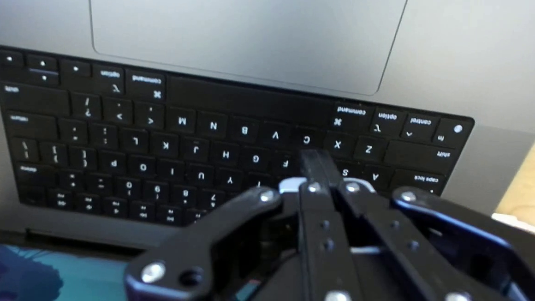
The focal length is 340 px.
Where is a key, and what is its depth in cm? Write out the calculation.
Position in the image: (195, 150)
Edge pixels: (182, 148), (208, 151)
Apparent span = √((208 - 182)² + (151 - 148)²) = 26 px
Physical span ≈ 1.7 cm
Depth = focal length × physical span / apparent span = 340 × 1.7 / 26 = 22.2 cm
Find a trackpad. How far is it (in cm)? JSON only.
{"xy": [249, 29], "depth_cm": 17.9}
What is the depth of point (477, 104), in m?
0.191
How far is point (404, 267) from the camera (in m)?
0.081
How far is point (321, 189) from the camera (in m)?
0.126
